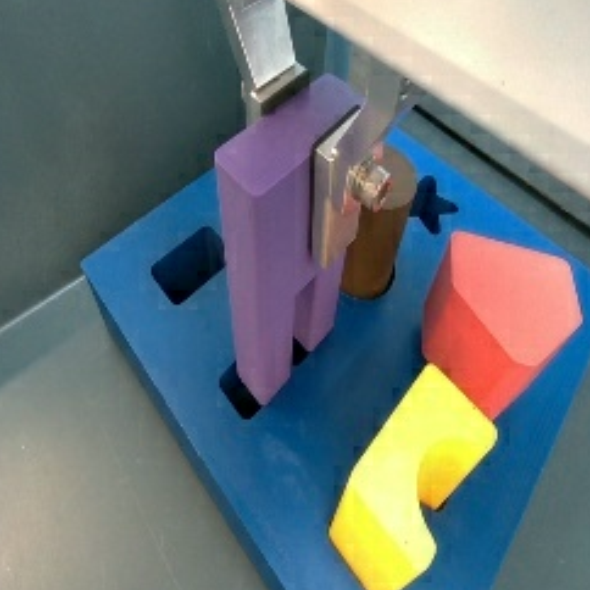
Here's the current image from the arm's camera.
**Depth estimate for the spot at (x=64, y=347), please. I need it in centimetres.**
24.5

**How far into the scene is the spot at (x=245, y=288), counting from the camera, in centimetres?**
13.9

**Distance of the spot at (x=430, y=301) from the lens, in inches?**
7.5

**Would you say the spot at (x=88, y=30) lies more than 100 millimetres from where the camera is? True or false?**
True.

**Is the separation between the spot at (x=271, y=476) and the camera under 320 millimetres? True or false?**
True.

